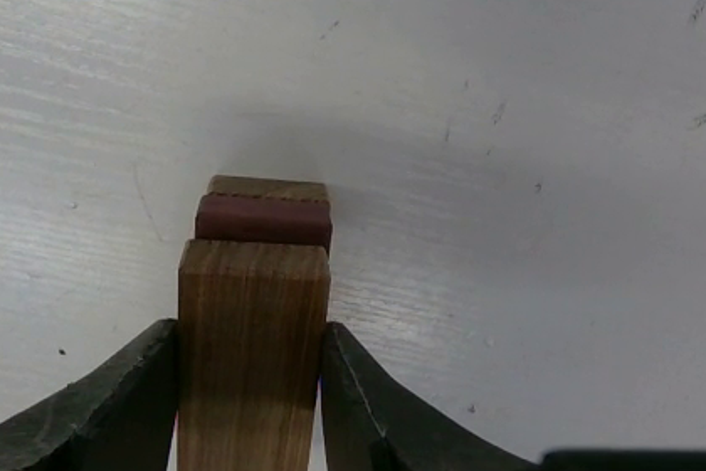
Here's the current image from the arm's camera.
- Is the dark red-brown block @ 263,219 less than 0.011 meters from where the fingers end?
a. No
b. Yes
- a. No
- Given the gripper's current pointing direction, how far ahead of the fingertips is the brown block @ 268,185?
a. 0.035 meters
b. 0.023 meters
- a. 0.035 meters
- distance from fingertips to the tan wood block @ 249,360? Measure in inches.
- 0.4 inches
